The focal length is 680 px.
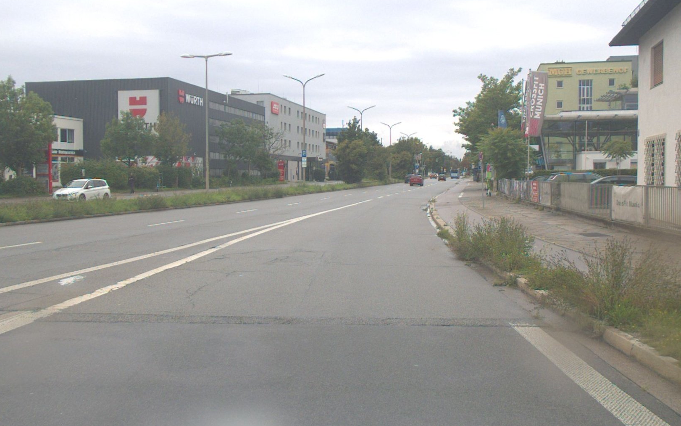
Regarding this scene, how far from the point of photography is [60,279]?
10.7 m

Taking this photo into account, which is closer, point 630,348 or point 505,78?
point 630,348

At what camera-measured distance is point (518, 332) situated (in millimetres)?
7267

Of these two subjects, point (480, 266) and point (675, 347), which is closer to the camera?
point (675, 347)

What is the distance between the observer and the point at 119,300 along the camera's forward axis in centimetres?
896

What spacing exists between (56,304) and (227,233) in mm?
11078

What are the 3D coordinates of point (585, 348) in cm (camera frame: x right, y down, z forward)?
(241, 127, 669)

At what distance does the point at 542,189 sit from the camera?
3038 centimetres

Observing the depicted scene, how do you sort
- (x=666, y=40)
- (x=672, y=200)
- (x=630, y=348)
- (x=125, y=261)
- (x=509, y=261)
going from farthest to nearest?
(x=666, y=40)
(x=672, y=200)
(x=125, y=261)
(x=509, y=261)
(x=630, y=348)

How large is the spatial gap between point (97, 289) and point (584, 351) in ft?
22.0

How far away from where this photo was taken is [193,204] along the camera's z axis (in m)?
35.1

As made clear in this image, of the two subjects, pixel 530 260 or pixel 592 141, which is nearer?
pixel 530 260

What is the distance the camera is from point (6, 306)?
8.74m

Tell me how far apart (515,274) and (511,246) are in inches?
67.6

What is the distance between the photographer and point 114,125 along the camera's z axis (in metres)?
66.1

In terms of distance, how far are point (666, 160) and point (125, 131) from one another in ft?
181

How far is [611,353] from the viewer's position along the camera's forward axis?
21.3ft

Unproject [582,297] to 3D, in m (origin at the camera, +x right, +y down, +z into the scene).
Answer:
(2.82, 0.94, 7.96)

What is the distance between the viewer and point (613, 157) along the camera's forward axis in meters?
67.5

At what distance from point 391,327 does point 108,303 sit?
3.80 m

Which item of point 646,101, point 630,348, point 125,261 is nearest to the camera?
point 630,348

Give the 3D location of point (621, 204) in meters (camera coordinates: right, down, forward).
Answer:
(7.79, -0.24, 18.82)

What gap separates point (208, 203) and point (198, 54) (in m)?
9.18
